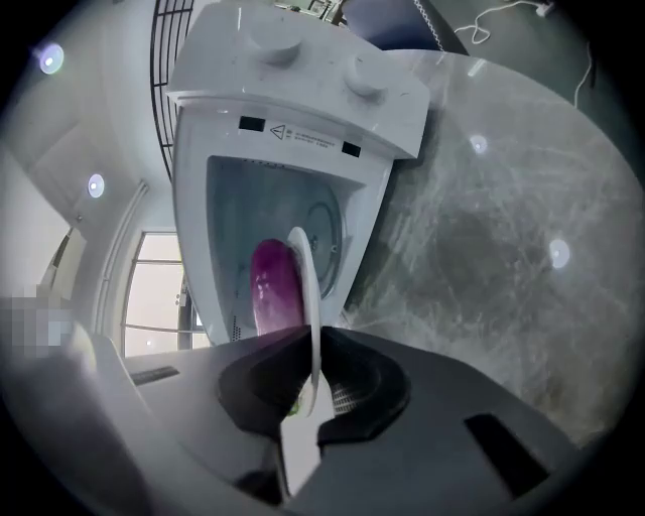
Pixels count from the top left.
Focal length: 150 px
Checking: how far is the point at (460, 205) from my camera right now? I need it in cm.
About 11.9 centimetres
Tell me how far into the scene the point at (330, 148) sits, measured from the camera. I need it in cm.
About 13.9 centimetres
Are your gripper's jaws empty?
No, they are holding a thin white object.
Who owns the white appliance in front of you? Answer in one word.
Unknown
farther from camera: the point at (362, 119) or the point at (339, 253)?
The point at (339, 253)
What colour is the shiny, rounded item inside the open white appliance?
Purple
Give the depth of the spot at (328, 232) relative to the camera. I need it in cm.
About 27.0 centimetres
